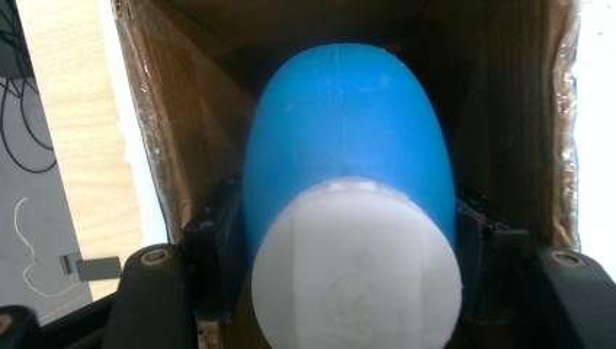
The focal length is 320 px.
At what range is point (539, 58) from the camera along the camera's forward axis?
7.1 centimetres

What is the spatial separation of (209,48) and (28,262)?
153.5 centimetres

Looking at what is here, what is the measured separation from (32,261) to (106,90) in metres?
1.314

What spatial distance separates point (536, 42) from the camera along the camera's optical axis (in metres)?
0.072

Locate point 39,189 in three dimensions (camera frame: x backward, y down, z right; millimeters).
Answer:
(-1125, 53, -966)

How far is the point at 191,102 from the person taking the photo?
81 mm

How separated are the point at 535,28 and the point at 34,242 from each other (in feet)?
5.103

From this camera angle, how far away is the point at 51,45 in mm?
270

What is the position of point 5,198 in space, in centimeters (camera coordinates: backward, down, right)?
(-114.7, 8.6, -111.0)

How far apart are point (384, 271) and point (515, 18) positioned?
72 mm

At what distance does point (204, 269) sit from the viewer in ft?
0.228

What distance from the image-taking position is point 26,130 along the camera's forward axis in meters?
1.090

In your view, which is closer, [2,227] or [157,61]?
[157,61]

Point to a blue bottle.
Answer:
(349, 131)

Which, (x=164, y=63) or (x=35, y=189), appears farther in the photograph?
(x=35, y=189)

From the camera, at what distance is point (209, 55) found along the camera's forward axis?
9.5 centimetres

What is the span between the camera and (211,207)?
77 mm

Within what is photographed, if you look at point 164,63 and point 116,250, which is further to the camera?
point 116,250
